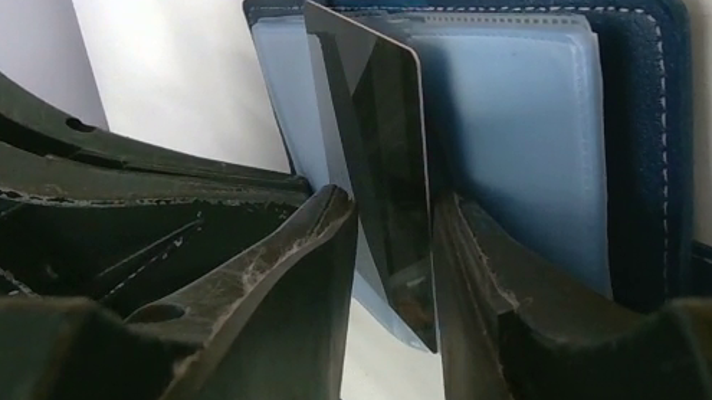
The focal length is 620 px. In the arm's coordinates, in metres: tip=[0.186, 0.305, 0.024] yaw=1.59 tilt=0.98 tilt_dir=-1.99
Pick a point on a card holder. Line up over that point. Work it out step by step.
Card holder: at (666, 268)
Going straight down, the gripper lands at: (404, 197)
Error right in the picture ≈ 0.061 m
Error up in the picture ≈ 0.017 m, after correcting for the viewing angle (in raw pixels, the point is below the landing spot)
Picture right, in the arm's axes = (cos(yaw), sin(yaw)) = (cos(1.59), sin(1.59)) = (-0.019, 1.000)
Picture up, in the arm's axes = (-sin(yaw), cos(yaw)) = (-1.000, -0.019)
Move = error right · picture right + error up · picture up = 0.061 · (-0.019, 1.000) + 0.017 · (-1.000, -0.019) = (-0.018, 0.061) m
New position = tip + move = (0.186, 0.305) + (-0.018, 0.061) = (0.168, 0.366) m
Length of the move = √((-0.018)² + 0.061²) = 0.064 m
Already lined up (within 0.02 m)? 0.064 ≥ 0.02, so no
